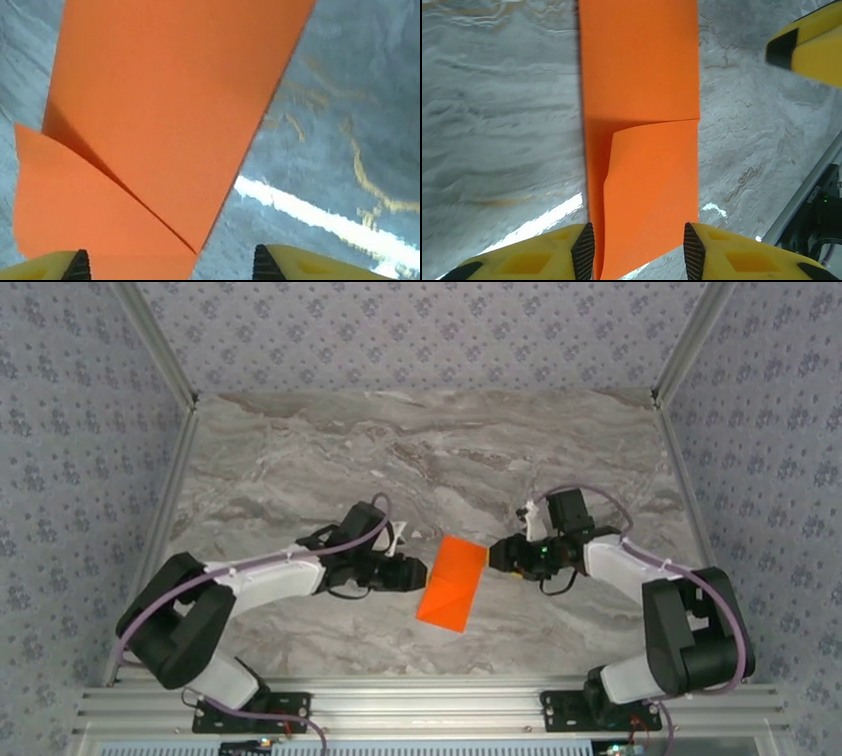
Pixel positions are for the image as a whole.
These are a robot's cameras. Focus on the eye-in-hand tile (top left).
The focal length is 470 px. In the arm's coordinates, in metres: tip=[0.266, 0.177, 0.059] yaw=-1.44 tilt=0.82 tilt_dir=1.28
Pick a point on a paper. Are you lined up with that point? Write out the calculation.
Paper: at (177, 57)
Spot straight below the gripper: (296, 202)
Error right in the picture ~ -0.042 m
Error up in the picture ~ 0.039 m
Picture right, in the arm's axes = (cos(yaw), sin(yaw)) = (cos(-1.44), sin(-1.44)) = (0.130, -0.991)
Picture up, in the arm's axes = (-sin(yaw), cos(yaw)) = (0.991, 0.130)
Move = error right * picture right + error up * picture up = -0.042 * (0.130, -0.991) + 0.039 * (0.991, 0.130) = (0.033, 0.047) m
Goal = tip + move = (0.266, 0.177) + (0.033, 0.047) = (0.299, 0.224) m
Distance to move = sqrt(0.033**2 + 0.047**2) = 0.057 m
Lined up (within 0.02 m)? 0.057 >= 0.02, so no
